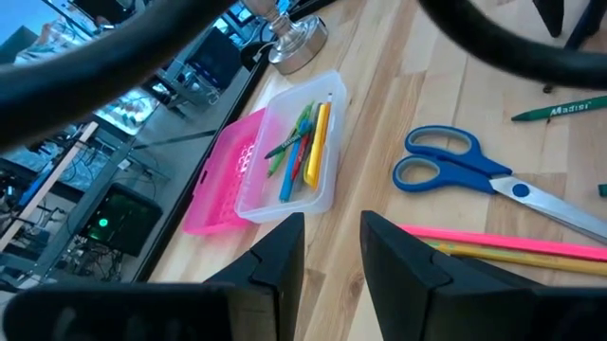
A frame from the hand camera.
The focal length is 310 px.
After releasing the green pencil at <574, 109>, which way in the camera image should the wrist move to get to the scissors at <465, 169>, right or left?
Answer:
left
To protect a centred gripper from the green pencil at <574, 109>, on which side should a bumper pad go, left or right?
Answer:
right
